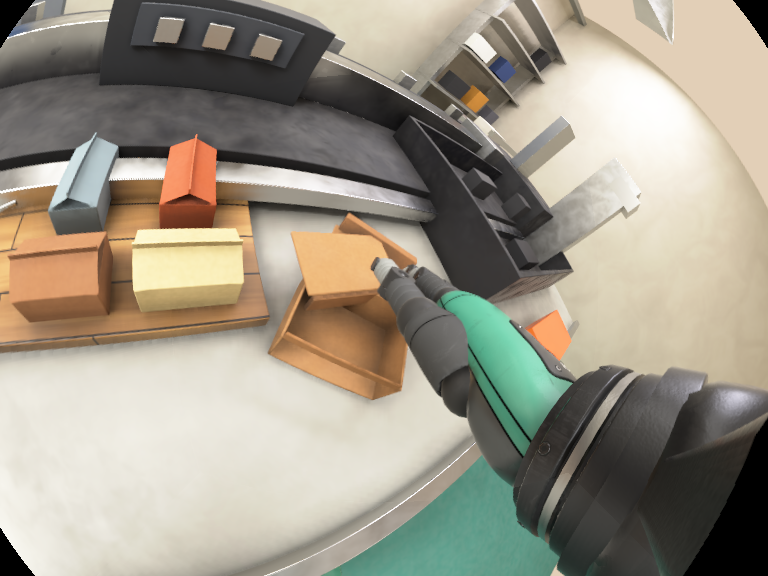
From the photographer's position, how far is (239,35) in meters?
0.237

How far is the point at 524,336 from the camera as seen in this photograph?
9.3 centimetres

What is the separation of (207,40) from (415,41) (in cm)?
261.6

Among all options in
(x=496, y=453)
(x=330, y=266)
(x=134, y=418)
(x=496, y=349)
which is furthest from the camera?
(x=330, y=266)

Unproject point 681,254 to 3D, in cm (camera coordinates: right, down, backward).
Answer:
(266.9, -30.1, -137.6)

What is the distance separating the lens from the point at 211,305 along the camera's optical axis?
0.219 m

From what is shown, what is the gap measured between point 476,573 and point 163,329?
1847 mm

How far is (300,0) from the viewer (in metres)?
1.163

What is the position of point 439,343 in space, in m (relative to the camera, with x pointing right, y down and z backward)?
(0.022, 0.022, -0.103)

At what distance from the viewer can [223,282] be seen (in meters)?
0.200

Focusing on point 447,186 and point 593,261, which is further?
point 593,261

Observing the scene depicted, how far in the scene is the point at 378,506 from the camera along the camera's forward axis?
0.227 m

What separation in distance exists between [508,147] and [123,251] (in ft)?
8.304

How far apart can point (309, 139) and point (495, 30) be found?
2939mm

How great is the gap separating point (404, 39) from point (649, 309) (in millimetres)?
3375

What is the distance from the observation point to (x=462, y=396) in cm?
8.8

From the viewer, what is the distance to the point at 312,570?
0.137 meters

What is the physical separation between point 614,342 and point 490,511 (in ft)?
6.393

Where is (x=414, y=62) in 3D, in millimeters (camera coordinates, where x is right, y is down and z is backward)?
(305, -2254, -2063)

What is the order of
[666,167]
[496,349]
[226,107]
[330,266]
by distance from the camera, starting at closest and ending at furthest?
[496,349]
[330,266]
[226,107]
[666,167]

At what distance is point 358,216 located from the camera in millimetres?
453

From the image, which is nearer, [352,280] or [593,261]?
[352,280]

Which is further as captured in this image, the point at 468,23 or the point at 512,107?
the point at 512,107
